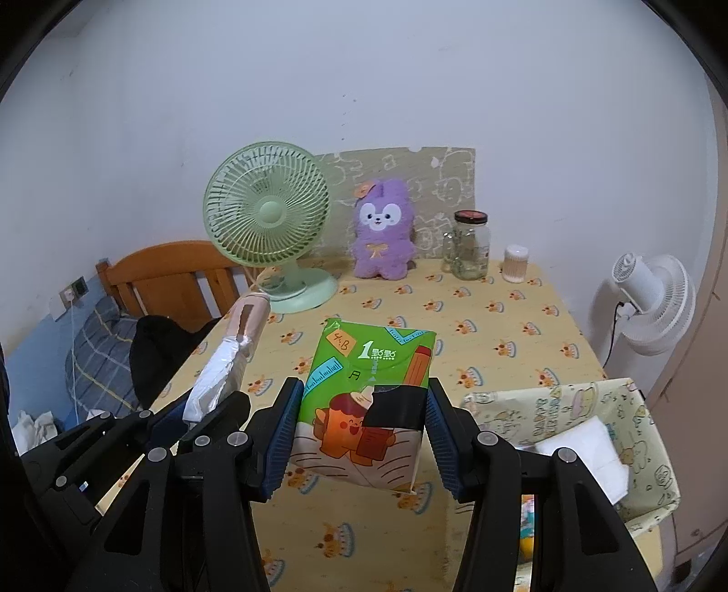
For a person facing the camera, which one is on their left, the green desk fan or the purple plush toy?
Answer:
the purple plush toy
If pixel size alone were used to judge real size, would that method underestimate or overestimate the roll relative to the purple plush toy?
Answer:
overestimate
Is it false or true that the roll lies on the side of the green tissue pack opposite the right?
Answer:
true
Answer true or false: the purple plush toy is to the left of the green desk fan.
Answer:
false
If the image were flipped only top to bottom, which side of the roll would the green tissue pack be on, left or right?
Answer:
right
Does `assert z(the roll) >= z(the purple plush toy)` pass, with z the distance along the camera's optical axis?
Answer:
no
